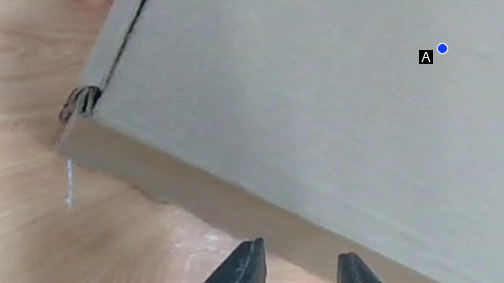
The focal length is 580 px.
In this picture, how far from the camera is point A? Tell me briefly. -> Approximately 0.188 m.
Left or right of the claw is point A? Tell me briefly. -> Looks like right.
